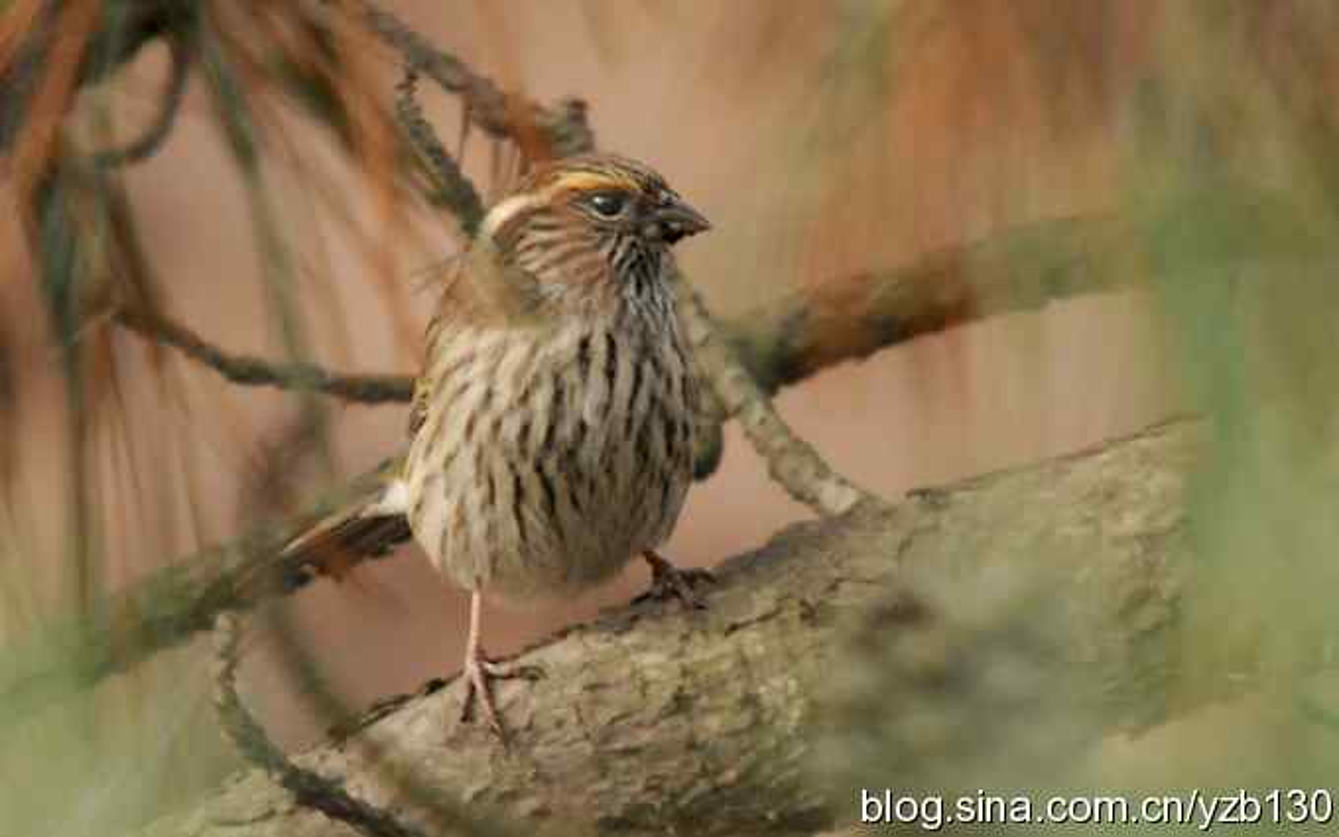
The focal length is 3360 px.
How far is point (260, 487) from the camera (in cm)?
30.7
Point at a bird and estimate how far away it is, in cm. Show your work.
Location: (546, 402)
Edge pixels: (463, 717), (621, 158)
Size in pixels = √((621 − 463)² + (717 − 158)²) = 581 px
True size ≈ 9.0 cm
Depth = focal length × true size / size in pixels = 3360 × 9.0 / 581 = 52.0 cm
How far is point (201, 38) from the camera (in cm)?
31.4
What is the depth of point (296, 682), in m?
0.301
